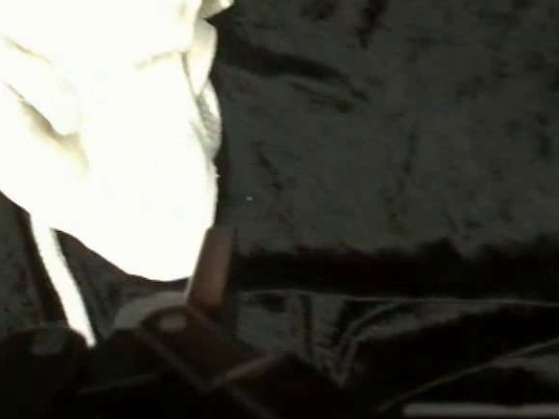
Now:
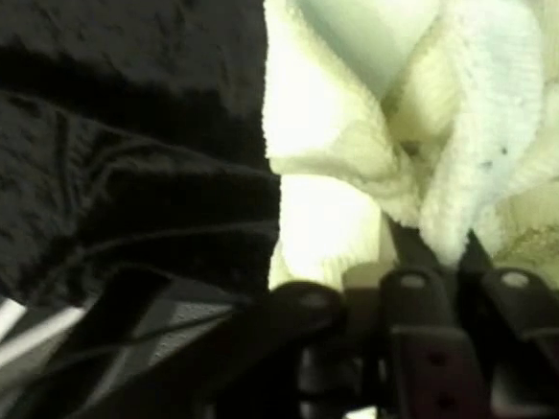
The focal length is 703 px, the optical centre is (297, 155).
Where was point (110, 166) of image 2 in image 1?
[355, 339]
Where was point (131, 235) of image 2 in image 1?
[396, 401]
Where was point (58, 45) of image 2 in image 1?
[294, 241]
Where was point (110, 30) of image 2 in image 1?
[341, 213]
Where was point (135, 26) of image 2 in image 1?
[362, 204]
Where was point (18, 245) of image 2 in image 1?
out of view
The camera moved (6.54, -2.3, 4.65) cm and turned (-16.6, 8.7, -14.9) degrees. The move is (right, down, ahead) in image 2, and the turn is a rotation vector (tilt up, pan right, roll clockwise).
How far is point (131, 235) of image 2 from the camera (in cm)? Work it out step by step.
In image 1: (396, 401)
Lens distortion: small
Without the rotation = (396, 401) rotated by (16.6, -8.7, 14.9) degrees = (250, 192)
Parallax in x = 250 - 131 = 119 px
Pixels from centre = 250 - 297 = -47 px
Depth = (focal length * move right - pixels from centre * move ahead) / parallax = (703 * 6.54 - (-47) * 4.65) / 119 = (4597.62 - (-218.55)) / 119 = 4816.17 / 119 = 40.5 cm
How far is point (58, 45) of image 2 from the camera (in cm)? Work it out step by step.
In image 1: (294, 241)
Lens distortion: small
Without the rotation = (294, 241) rotated by (16.6, -8.7, 14.9) degrees = (191, 19)
Parallax in x = 191 - 58 = 133 px
Pixels from centre = 191 - 297 = -106 px
Depth = (focal length * move right - pixels from centre * move ahead) / parallax = (703 * 6.54 - (-106) * 4.65) / 133 = (4597.62 - (-492.9)) / 133 = 5090.52 / 133 = 38.3 cm
